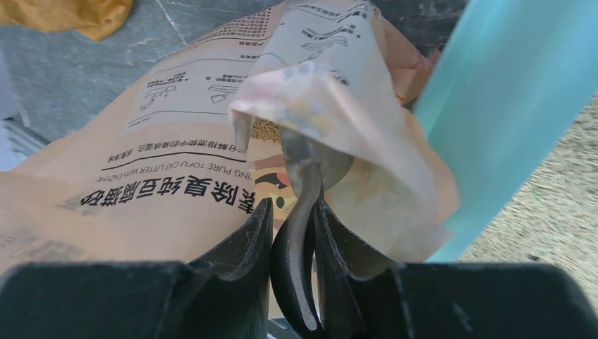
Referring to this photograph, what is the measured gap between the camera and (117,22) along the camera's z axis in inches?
13.82

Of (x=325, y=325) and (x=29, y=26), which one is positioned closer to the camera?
(x=325, y=325)

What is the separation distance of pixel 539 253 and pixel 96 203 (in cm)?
33.1

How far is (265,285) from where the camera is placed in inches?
4.22

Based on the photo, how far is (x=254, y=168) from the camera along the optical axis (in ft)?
0.547

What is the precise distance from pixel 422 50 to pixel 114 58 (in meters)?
0.380

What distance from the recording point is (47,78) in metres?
0.489

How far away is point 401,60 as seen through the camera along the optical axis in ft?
0.707

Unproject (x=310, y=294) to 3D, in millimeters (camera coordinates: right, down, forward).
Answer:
(5, 46, 111)

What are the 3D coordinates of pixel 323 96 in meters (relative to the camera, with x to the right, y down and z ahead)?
(0.010, -0.030, 0.123)

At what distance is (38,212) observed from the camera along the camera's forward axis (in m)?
0.144

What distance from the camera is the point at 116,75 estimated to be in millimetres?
413

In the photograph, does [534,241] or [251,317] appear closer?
[251,317]

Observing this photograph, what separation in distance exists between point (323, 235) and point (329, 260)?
0.017 meters

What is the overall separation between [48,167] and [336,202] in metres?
0.164

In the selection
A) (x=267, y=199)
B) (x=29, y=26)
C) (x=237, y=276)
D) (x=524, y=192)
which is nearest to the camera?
(x=237, y=276)

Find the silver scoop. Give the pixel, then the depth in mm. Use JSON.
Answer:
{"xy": [310, 166], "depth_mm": 156}

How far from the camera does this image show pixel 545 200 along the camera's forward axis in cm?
23.7

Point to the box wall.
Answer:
(515, 106)
